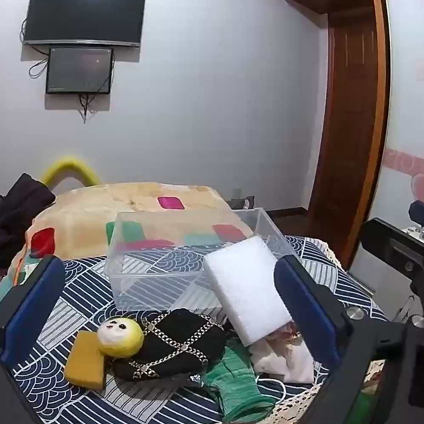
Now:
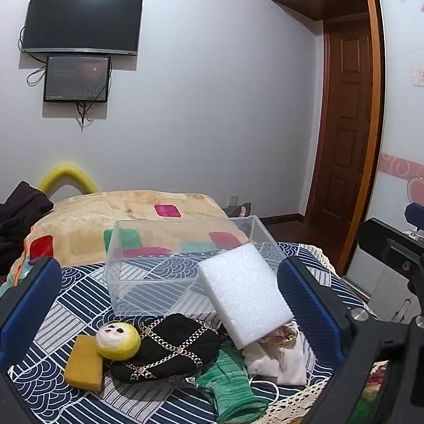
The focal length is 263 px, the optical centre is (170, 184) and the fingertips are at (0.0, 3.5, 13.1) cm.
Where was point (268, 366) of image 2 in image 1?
[275, 364]
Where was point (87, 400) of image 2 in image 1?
[87, 399]
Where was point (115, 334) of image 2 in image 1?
[118, 330]
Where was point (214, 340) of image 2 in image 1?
[220, 336]
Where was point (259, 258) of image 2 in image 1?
[266, 251]
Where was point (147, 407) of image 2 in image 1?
[150, 406]
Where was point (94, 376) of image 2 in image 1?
[96, 374]
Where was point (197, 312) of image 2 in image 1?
[202, 307]
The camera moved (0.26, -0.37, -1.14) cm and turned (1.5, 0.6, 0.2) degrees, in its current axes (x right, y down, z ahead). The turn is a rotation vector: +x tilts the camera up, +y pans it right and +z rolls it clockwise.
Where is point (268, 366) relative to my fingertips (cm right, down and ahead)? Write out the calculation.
Match in image 1: (275, 364)
Lens distortion: too large to triangulate
Depth ≈ 22.2 cm
Right of the camera ≈ 10.7 cm
Down from the camera ≈ 20.0 cm
From the fingertips = (right, down, depth) − fingertips = (10.7, 20.0, 22.2) − (0.0, 3.5, 13.1) = (10.7, 16.5, 9.1) cm
Between the fingers? no
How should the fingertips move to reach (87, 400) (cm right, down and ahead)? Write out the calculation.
Match in image 1: (87, 399)
Lens distortion: too large to triangulate
Depth ≈ 19.8 cm
Right of the camera ≈ -9.0 cm
Down from the camera ≈ 23.2 cm
From the fingertips = (right, down, depth) − fingertips = (-9.0, 23.2, 19.8) − (0.0, 3.5, 13.1) = (-9.0, 19.7, 6.7) cm
Between the fingers? no
